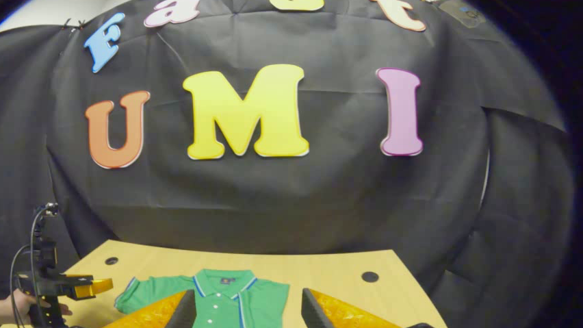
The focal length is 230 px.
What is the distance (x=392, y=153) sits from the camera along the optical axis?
2.042 ft

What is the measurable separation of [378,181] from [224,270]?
0.558m

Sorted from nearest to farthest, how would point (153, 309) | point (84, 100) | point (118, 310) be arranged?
point (153, 309), point (118, 310), point (84, 100)

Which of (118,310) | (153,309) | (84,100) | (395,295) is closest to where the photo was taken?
(153,309)

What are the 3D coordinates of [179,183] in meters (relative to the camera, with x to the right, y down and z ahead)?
(-0.343, 0.062, 0.610)

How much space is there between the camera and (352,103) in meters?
0.609

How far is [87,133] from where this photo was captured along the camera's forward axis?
0.555 metres

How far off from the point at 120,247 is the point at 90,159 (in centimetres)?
41.0

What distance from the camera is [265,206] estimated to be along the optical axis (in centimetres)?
63.0

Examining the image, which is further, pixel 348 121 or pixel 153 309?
pixel 348 121

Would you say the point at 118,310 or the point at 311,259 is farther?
the point at 311,259

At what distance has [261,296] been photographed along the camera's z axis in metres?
0.441

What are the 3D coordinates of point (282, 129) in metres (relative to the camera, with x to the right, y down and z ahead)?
(-0.021, -0.112, 0.612)

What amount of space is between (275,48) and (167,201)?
65.5 centimetres

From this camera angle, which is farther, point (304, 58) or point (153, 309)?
point (304, 58)

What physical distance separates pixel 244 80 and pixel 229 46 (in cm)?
16.1

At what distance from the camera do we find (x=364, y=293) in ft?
1.521

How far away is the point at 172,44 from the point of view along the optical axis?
0.573 metres

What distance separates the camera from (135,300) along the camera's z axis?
336 mm

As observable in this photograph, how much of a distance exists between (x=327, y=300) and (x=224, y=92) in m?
0.633

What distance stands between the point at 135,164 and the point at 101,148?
0.597ft

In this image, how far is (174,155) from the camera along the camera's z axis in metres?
0.604

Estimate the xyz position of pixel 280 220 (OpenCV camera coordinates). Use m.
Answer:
(-0.029, 0.192, 0.643)
